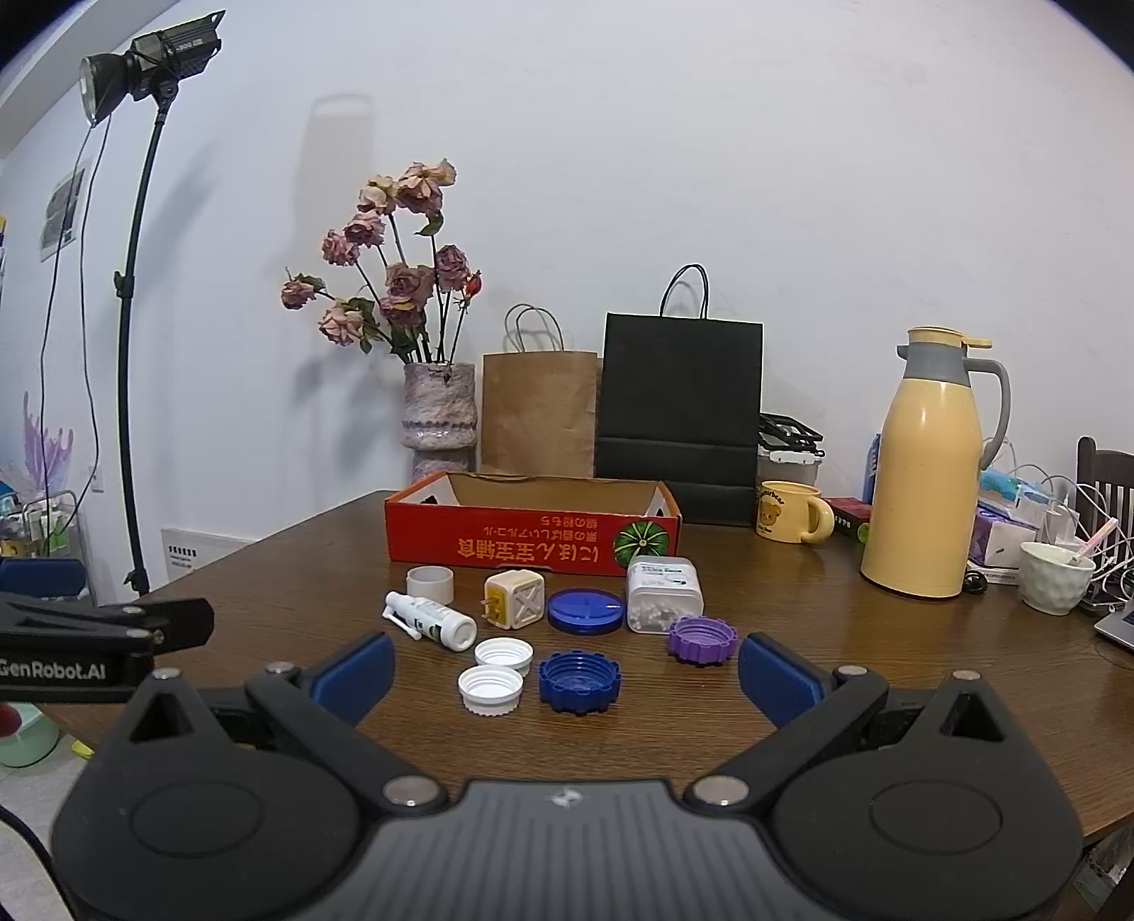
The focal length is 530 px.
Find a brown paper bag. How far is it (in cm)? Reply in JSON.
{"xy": [537, 420], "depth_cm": 88.1}
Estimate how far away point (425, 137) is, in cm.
84.7
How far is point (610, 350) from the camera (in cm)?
80.4
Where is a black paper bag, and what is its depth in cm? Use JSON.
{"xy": [679, 394], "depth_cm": 79.7}
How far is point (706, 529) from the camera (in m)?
0.793
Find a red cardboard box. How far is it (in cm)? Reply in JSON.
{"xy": [451, 519], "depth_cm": 56.8}
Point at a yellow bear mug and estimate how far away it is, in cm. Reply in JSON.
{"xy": [785, 506], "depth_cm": 72.1}
